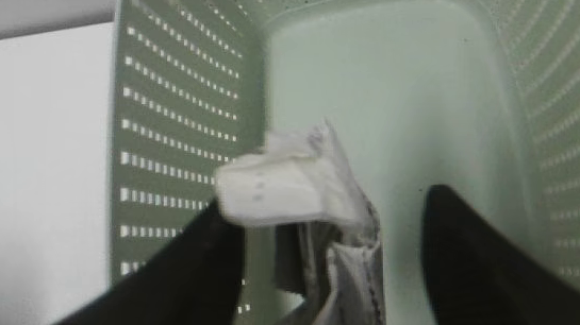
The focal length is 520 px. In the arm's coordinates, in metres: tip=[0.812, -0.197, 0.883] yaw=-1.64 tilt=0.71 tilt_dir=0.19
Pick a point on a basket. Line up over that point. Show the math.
Basket: pixel (437, 18)
Where the gripper would land: (381, 241)
Error right in the image ≈ 0.028 m
Error up in the image ≈ 0.094 m
Image right, in the arm's axes = (cos(yaw), sin(yaw)) = (cos(-1.64), sin(-1.64)) = (-0.069, -0.998)
Image up, in the arm's axes = (-sin(yaw), cos(yaw)) = (0.998, -0.069)
Move = error right × image right + error up × image up = 0.028 × (-0.069, -0.998) + 0.094 × (0.998, -0.069) = (0.092, -0.034) m
Goal = tip + move = (0.812, -0.197) + (0.092, -0.034) = (0.904, -0.231) m
Distance to move = √(0.092² + (-0.034)²) = 0.098 m
Already lined up (within 0.02 m)? 0.098 ≥ 0.02, so no
